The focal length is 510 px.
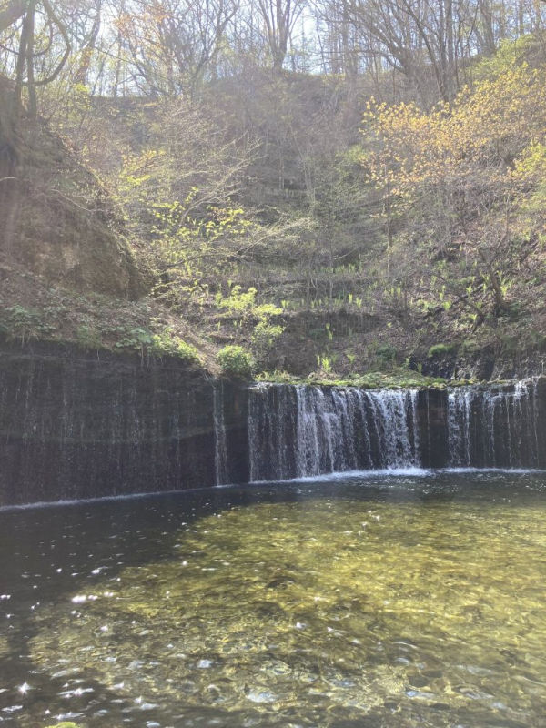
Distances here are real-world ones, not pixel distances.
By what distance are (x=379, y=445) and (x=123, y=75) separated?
93.7ft

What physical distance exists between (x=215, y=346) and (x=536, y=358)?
8.93 meters

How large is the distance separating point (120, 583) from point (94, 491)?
16.6ft

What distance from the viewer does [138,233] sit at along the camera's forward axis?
15.0m

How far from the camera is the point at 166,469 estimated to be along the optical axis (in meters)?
10.7

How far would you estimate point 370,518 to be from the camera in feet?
24.9

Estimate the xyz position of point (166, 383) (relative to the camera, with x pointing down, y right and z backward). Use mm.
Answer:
(423, -2291, -10930)

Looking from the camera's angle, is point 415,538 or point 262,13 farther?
point 262,13

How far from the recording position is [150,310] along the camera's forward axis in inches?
498

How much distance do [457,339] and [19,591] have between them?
49.3ft

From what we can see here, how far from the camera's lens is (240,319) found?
1952 cm

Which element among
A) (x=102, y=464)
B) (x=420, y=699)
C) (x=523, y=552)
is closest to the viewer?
(x=420, y=699)

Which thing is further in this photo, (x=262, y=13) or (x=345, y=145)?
(x=262, y=13)

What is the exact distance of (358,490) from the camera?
10.1 m

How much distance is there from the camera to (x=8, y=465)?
30.0ft

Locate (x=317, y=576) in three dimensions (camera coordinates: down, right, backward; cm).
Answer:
(220, 46, -524)

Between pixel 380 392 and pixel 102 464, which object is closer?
pixel 102 464

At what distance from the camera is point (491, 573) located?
17.1 feet

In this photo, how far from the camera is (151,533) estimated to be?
6988 millimetres

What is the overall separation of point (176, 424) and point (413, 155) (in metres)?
11.2

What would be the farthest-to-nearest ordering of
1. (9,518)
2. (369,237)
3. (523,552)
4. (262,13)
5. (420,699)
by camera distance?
(262,13), (369,237), (9,518), (523,552), (420,699)

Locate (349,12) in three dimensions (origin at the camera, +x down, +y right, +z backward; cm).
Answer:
(-1645, 360, -2366)

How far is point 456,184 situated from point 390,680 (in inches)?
588
